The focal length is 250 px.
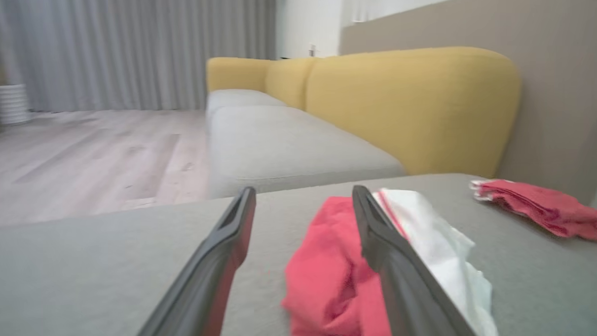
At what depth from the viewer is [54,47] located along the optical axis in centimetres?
266.6

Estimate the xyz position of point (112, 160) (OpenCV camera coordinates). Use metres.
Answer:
(-1.135, -0.047, 1.503)

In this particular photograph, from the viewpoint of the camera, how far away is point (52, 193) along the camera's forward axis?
1.10 m

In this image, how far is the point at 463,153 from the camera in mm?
707

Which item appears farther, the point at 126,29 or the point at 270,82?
the point at 126,29

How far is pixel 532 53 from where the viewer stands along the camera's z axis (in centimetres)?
68.3

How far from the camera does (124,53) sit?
114.48 inches

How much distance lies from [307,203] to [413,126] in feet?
1.75

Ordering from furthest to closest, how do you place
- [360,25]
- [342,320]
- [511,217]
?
[360,25] → [511,217] → [342,320]

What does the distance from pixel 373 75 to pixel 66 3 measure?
3.54 metres

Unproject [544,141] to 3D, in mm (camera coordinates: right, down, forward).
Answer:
(702, -78, 669)

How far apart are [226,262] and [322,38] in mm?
2247

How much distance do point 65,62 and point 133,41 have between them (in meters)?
0.78

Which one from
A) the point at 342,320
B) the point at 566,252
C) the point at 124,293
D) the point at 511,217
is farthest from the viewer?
the point at 511,217

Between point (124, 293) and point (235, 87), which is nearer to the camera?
point (124, 293)

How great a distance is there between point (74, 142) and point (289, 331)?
2348mm

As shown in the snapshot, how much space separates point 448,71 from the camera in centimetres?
66.1

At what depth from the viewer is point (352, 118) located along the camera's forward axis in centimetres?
108.8

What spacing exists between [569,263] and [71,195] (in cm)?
159.2

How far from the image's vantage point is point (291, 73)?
1.85 meters

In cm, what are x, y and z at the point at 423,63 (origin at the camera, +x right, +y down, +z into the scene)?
(37.9, -31.7, 74.3)

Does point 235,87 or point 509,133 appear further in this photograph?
point 235,87

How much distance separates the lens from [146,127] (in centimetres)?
230.0
